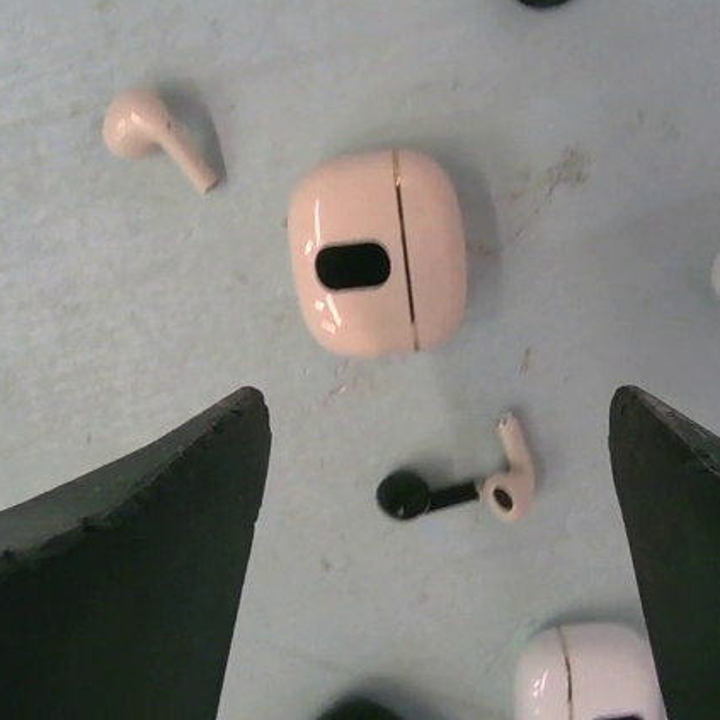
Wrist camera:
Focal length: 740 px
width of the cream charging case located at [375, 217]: 4.4 centimetres.
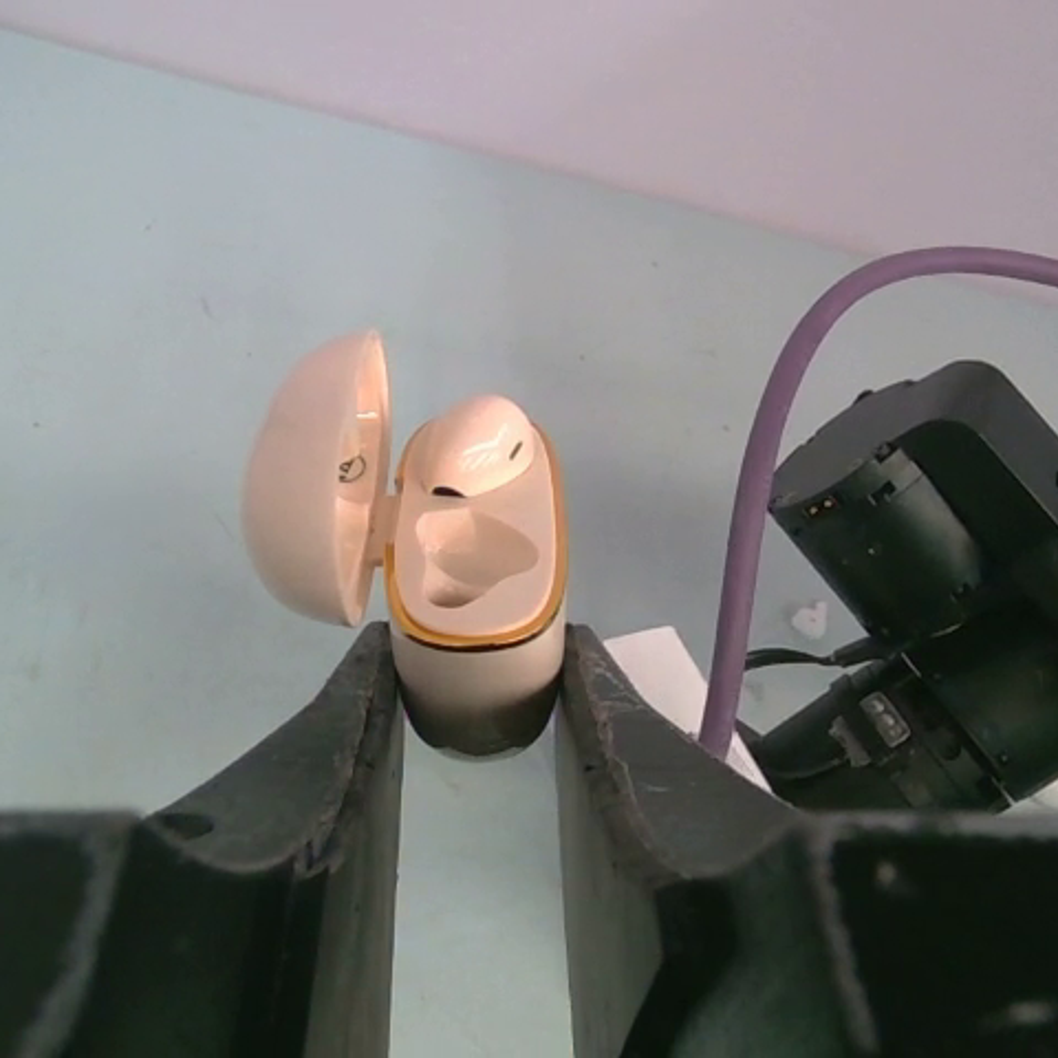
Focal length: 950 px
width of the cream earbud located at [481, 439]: 1.7 centimetres.
